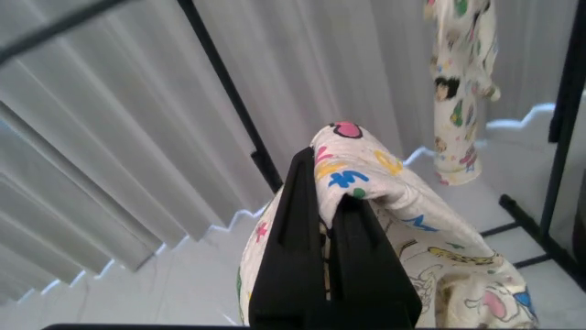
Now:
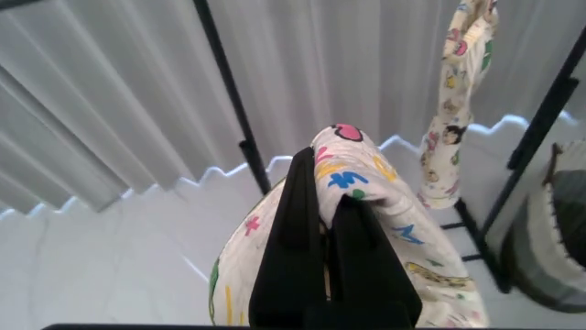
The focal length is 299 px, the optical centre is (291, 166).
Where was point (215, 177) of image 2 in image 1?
[244, 220]
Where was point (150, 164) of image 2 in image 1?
[180, 215]
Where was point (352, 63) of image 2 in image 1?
[358, 80]
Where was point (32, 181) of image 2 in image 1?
[73, 248]
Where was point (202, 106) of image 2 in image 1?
[222, 149]
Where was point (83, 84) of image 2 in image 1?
[112, 144]
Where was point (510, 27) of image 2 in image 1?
[511, 13]
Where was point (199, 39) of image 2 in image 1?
[210, 84]
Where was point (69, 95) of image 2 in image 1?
[101, 157]
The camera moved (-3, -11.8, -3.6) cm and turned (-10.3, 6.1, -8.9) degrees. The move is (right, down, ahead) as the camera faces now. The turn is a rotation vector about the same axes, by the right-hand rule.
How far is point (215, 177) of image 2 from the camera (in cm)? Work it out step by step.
In image 1: (244, 220)
Lens distortion: small
With the camera's turn undone = (244, 220) rotated by (10.3, -6.1, 8.9) degrees = (208, 156)
Parallax in y = 156 − 177 = -21 px
Pixels from centre = 156 − 166 = -10 px
Depth = (focal length × move down − pixels from centre × move ahead) ÷ parallax = (299 × (-11.8) − (-10) × (-3.6)) ÷ (-21) = (-3528.2 − 36) ÷ (-21) = -3564.2 ÷ (-21) = 169.7 cm
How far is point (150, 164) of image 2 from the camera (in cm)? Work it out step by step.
In image 1: (180, 215)
Lens distortion: small
With the camera's turn undone = (180, 215) rotated by (10.3, -6.1, 8.9) degrees = (141, 141)
Parallax in y = 141 − 164 = -23 px
Pixels from centre = 141 − 166 = -25 px
Depth = (focal length × move down − pixels from centre × move ahead) ÷ parallax = (299 × (-11.8) − (-25) × (-3.6)) ÷ (-23) = (-3528.2 − 90) ÷ (-23) = -3618.2 ÷ (-23) = 157.3 cm
